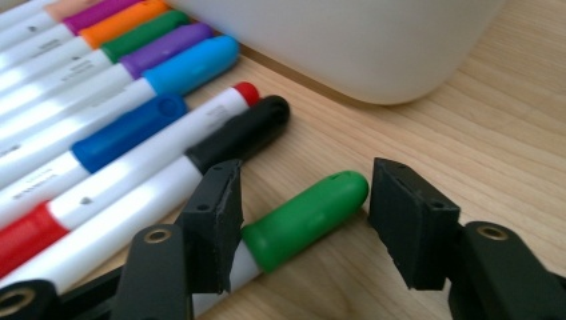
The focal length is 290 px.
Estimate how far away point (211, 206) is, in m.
0.067
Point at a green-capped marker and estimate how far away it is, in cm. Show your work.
Position in the image: (275, 238)
Endpoints: (251, 253), (366, 183)
Apparent size = sqrt((366 - 251)^2 + (253 - 183)^2) = 135 px
Real size ≈ 4.3 cm
Depth = focal length * real size / apparent size = 290 * 4.3 / 135 = 9.2 cm
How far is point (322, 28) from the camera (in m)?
0.106
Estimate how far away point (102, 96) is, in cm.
12.9
